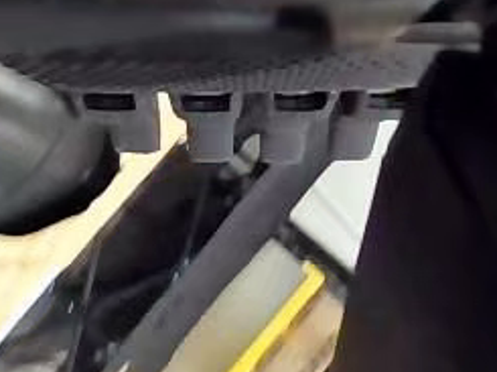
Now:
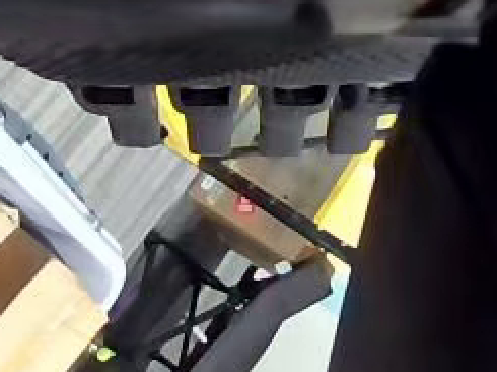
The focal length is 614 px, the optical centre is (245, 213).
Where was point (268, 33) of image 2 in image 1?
on the gripper
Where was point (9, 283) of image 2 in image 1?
hidden
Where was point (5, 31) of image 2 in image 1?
on the gripper
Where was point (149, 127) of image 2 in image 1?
on the gripper
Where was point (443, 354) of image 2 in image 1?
on the gripper
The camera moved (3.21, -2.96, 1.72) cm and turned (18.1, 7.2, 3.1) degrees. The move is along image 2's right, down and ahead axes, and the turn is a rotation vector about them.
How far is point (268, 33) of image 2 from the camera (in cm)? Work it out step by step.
Match in image 1: it moves with the camera, so can't triangulate
Depth by eye ~ 6.0 cm
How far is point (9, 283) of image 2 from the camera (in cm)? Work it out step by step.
Match in image 1: hidden, so can't triangulate
Depth by eye ~ 48.7 cm
